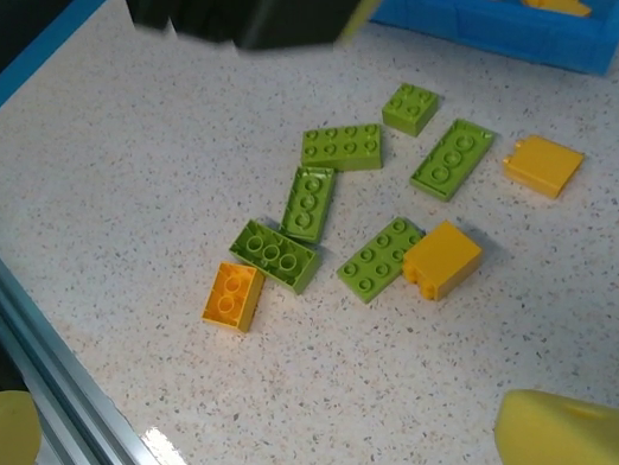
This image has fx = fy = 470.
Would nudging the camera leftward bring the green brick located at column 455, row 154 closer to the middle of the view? no
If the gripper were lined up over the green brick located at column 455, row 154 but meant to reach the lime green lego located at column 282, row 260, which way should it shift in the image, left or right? left
